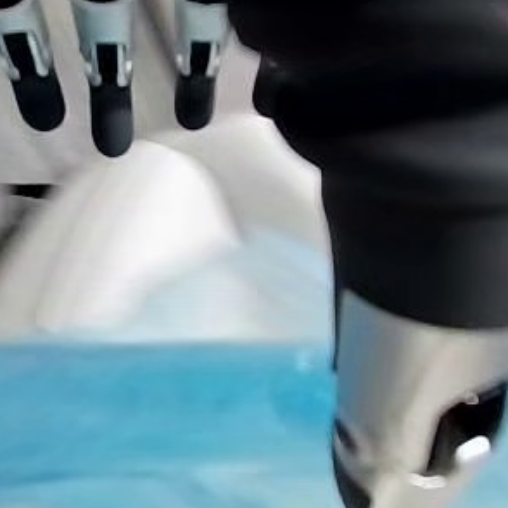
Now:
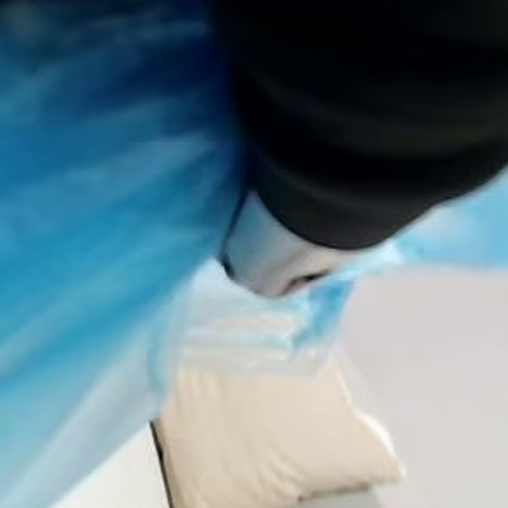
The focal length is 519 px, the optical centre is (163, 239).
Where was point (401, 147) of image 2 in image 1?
on the gripper
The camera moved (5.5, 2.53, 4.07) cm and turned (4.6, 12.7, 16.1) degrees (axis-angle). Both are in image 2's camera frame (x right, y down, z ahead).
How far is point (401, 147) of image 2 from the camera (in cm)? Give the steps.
Match in image 1: it moves with the camera, so can't triangulate
Depth by eye ≈ 6.1 cm
